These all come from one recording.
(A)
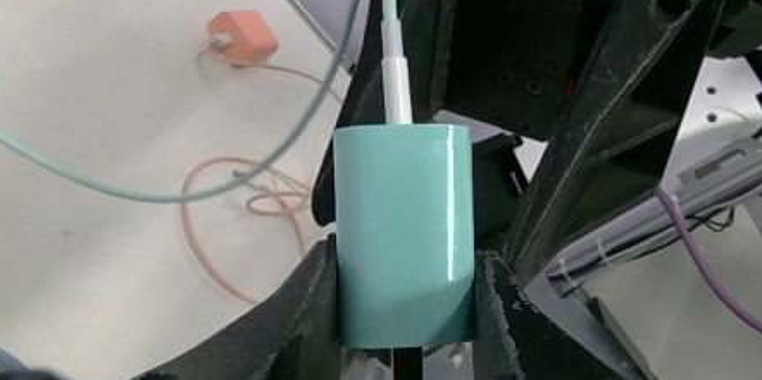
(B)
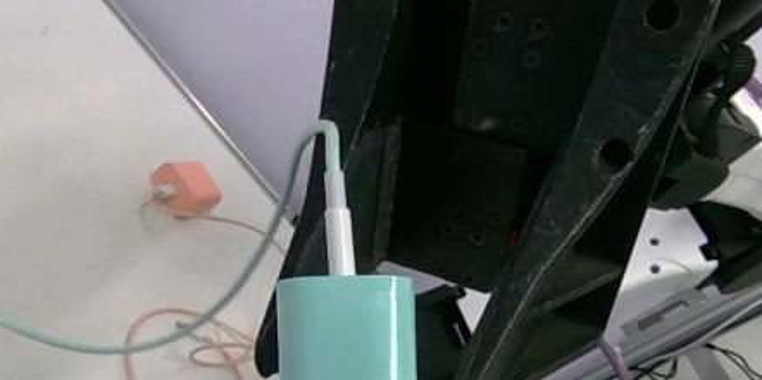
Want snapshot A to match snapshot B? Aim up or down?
Up
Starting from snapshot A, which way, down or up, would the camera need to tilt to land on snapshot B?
Up
